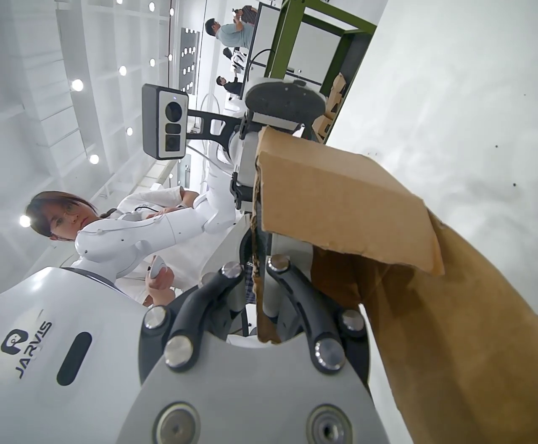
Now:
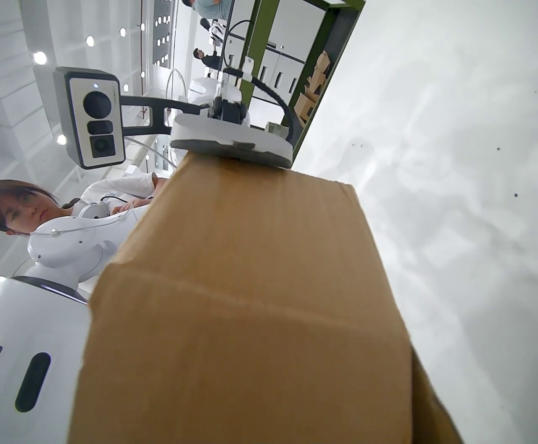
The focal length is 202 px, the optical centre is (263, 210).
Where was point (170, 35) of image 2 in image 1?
[195, 64]
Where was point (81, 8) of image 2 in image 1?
[115, 40]
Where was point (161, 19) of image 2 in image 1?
[187, 50]
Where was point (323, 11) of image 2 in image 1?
[339, 37]
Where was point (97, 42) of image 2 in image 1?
[129, 71]
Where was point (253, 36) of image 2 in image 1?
[274, 63]
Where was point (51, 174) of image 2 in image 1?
[83, 190]
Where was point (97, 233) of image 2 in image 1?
[136, 233]
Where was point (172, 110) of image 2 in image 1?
[217, 121]
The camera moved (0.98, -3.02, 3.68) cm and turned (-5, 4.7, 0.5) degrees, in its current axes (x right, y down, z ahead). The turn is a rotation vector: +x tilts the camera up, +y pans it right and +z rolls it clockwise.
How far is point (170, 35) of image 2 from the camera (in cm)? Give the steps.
Match in image 1: (195, 64)
Lens distortion: too large to triangulate
Estimated depth ~ 495.1 cm
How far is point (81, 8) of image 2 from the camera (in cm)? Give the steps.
Match in image 1: (115, 40)
Lens distortion: too large to triangulate
Estimated depth ~ 315.4 cm
